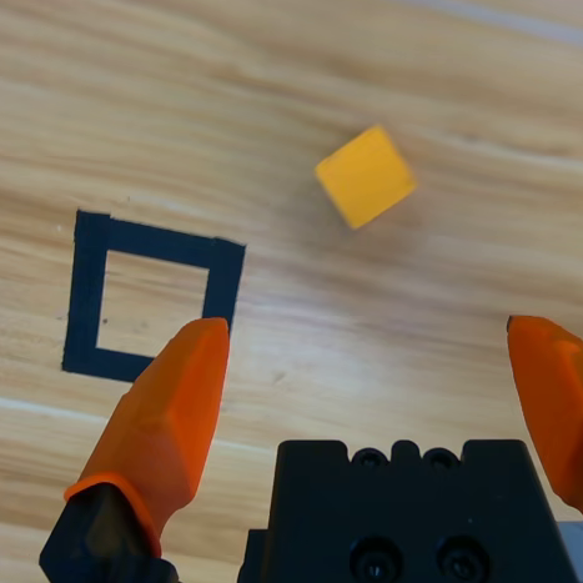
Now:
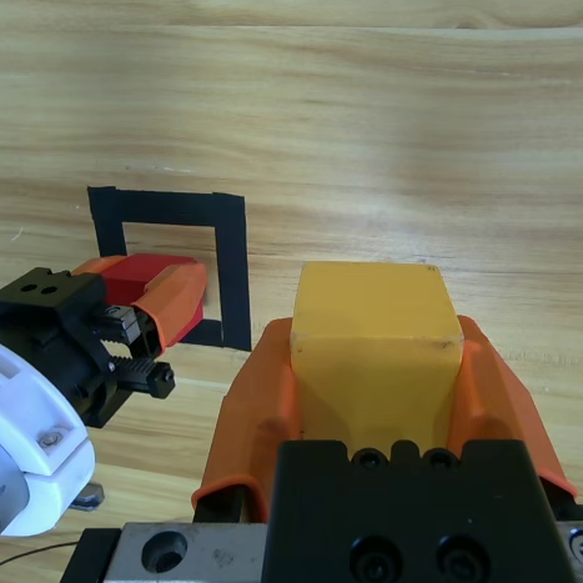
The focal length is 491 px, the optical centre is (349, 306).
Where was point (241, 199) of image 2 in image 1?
[242, 248]
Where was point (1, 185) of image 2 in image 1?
out of view
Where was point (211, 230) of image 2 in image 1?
[204, 272]
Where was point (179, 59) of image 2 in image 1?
[210, 110]
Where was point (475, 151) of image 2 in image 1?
[463, 239]
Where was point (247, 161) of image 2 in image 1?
[256, 213]
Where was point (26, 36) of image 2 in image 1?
[53, 57]
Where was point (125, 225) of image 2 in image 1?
[110, 254]
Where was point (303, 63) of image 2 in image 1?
[328, 138]
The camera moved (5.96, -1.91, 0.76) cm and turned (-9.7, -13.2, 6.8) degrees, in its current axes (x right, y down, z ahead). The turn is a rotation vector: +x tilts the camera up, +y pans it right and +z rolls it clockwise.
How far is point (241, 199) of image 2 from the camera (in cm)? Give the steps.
Match in image 1: (242, 248)
Lens distortion: small
Without the rotation = (242, 248) rotated by (9.7, 13.2, -6.8) degrees = (344, 170)
Shift in x = 344 - 241 = 103 px
Pixels from centre = 344 - 349 = -5 px
Depth = (focal length * move right - pixels from centre * move ahead) / shift = (491 * 5.96 - (-5) * 0.76) / 103 = (2926.36 - (-3.8)) / 103 = 2930.16 / 103 = 28.4 cm
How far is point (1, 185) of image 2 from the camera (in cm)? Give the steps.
Match in image 1: out of view, so can't triangulate
Depth ~ 31.0 cm
